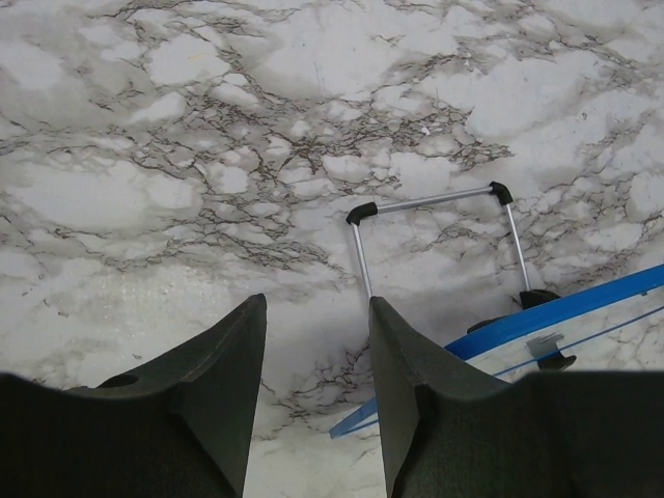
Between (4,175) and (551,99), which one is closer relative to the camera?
(4,175)

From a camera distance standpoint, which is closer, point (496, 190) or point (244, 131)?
point (244, 131)

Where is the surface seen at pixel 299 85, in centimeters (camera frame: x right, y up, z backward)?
(-2.9, 13.6, -32.7)

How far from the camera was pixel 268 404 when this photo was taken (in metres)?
0.287

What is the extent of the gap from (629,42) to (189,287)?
0.520 m

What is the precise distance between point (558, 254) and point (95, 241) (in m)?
0.382

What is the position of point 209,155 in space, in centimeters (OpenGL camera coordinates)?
(-9.3, 7.3, -30.0)

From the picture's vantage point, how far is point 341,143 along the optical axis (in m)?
0.330

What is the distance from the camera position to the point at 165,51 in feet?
0.989

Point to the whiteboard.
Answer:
(581,311)

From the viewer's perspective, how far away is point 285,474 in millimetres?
284

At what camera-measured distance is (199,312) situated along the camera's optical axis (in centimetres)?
28.3

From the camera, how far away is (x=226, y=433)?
3.77 inches

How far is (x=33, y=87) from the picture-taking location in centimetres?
27.4

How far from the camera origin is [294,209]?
312mm

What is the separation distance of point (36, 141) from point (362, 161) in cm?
23.2

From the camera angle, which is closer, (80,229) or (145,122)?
(80,229)

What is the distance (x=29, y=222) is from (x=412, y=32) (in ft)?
1.114
